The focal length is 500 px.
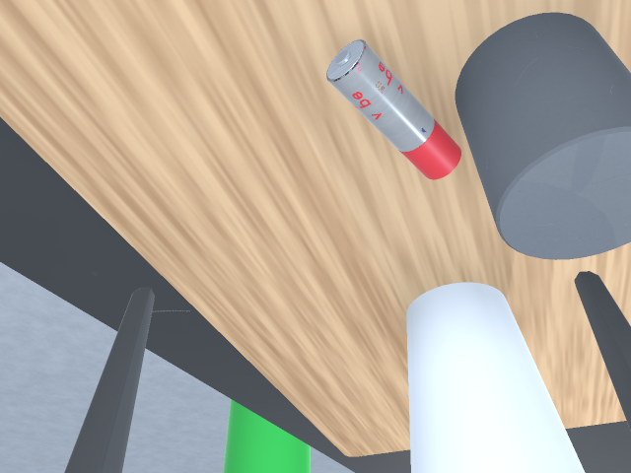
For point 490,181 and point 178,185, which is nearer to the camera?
point 490,181

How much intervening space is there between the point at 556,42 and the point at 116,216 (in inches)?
6.23

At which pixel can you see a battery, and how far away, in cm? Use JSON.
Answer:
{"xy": [392, 109], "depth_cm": 14.2}

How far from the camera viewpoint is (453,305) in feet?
0.724

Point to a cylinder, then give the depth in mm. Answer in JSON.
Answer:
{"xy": [551, 135], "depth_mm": 108}

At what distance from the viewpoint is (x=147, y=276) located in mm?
225

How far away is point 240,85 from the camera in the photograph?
0.498 ft

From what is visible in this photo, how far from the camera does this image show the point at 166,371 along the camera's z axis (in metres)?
1.732

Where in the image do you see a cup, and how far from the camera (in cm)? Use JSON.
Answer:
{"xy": [478, 389], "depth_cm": 19.0}

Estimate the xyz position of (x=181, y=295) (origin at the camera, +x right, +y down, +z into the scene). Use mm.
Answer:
(-62, 27, 234)

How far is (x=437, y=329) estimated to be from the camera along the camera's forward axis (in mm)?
217

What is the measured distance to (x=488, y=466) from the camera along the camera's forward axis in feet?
0.558

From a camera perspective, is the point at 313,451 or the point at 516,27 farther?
the point at 313,451

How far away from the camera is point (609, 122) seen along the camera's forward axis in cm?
10.3

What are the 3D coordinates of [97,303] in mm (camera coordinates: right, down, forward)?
(-104, 32, 240)

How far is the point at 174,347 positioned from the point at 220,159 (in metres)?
0.140

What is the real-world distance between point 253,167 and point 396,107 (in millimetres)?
57

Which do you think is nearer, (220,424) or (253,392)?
(253,392)

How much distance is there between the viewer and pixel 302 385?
1.010 feet

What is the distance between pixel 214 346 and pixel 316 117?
0.521 ft
